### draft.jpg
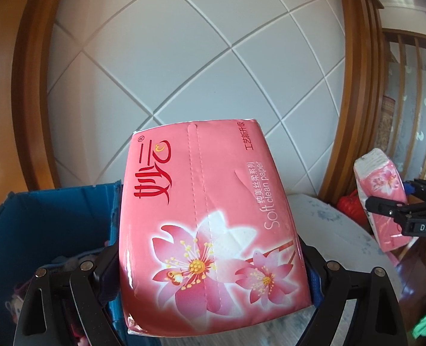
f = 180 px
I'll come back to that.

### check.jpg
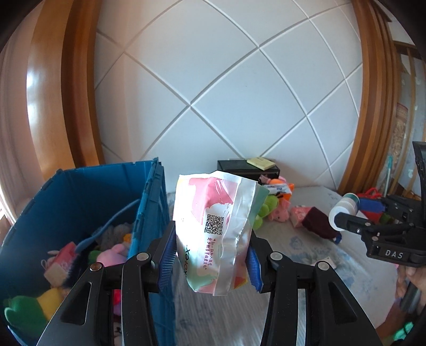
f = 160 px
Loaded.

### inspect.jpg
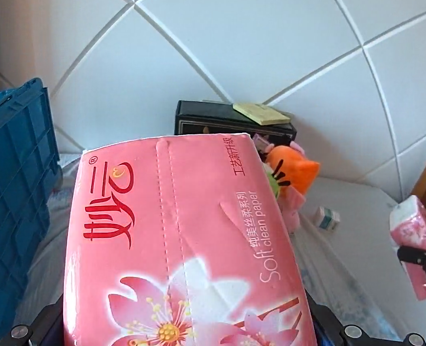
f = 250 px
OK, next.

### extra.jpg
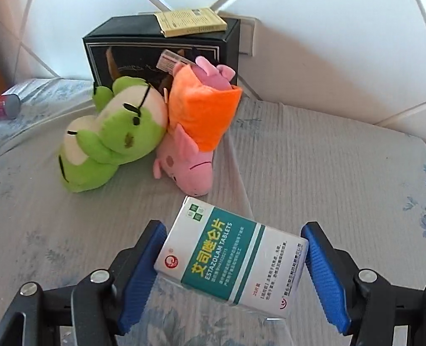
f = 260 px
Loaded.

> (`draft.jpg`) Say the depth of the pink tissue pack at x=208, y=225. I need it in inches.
That's 3.5 inches.
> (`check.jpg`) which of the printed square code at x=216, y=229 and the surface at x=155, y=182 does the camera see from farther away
It's the surface at x=155, y=182.
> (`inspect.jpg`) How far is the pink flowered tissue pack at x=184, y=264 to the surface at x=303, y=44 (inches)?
Around 25.8 inches, point to point.
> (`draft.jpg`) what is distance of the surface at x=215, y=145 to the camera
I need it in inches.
It's roughly 4.5 inches from the lens.
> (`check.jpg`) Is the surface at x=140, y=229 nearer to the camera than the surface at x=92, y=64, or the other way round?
The nearer one is the surface at x=140, y=229.
